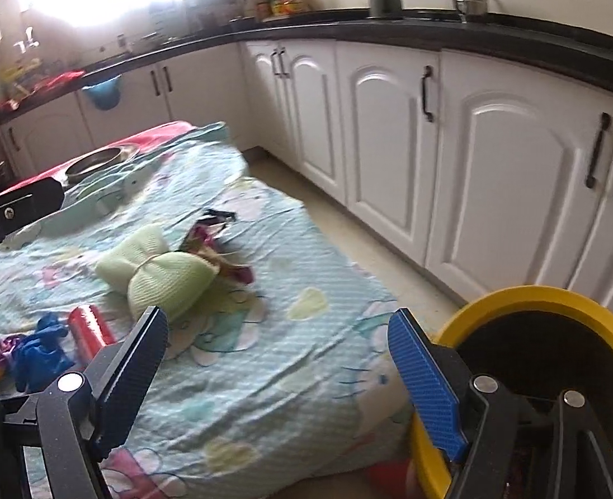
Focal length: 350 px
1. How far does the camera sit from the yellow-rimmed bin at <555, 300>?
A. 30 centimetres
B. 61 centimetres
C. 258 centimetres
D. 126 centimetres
A. 30 centimetres
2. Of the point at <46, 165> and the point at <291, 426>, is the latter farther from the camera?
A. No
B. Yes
A. No
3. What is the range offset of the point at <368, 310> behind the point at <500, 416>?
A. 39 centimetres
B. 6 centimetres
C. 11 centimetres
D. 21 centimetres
D. 21 centimetres
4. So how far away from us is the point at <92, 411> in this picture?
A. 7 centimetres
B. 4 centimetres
A. 7 centimetres
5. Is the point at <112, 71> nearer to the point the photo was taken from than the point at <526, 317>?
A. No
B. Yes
A. No
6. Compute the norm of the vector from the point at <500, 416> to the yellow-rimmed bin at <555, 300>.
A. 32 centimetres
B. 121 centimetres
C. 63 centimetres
A. 32 centimetres
